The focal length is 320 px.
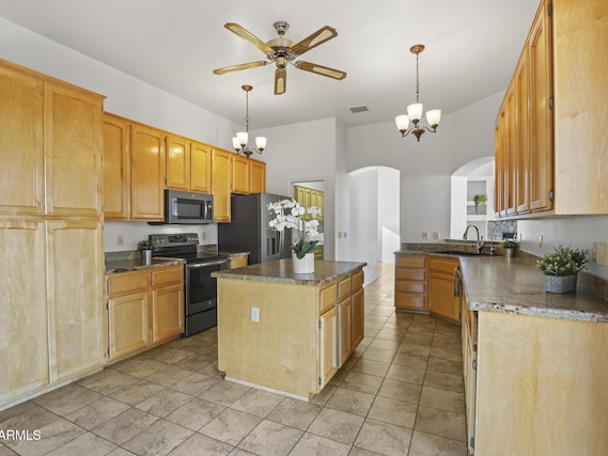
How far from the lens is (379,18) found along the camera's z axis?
2.59m

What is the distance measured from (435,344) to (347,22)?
10.5 ft

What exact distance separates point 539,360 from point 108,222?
12.3 feet

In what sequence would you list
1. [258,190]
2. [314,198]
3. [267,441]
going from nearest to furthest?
[267,441], [258,190], [314,198]

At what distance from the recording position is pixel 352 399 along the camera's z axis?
232 cm

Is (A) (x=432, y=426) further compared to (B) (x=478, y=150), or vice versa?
(B) (x=478, y=150)

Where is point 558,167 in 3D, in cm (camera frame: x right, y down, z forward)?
(111, -27, 139)

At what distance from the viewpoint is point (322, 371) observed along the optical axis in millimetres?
2300

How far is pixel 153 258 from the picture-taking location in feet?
11.9

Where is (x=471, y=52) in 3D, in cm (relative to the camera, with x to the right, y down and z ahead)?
(164, -171, 311)

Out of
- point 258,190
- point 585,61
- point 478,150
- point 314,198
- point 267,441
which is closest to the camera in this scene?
point 585,61

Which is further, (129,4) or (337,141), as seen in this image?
(337,141)

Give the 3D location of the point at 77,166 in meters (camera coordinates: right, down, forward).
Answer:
(-1.82, -0.50, 2.58)

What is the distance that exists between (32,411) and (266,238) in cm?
298

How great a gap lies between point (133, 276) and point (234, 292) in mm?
1219

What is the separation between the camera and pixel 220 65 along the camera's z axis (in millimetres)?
3384

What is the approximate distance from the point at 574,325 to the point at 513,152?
140cm

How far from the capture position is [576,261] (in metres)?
1.65

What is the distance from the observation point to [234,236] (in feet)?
15.7

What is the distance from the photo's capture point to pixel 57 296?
8.04ft

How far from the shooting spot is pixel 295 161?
17.8 ft

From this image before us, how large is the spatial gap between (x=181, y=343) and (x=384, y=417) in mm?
2304

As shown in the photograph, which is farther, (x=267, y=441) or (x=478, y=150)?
(x=478, y=150)
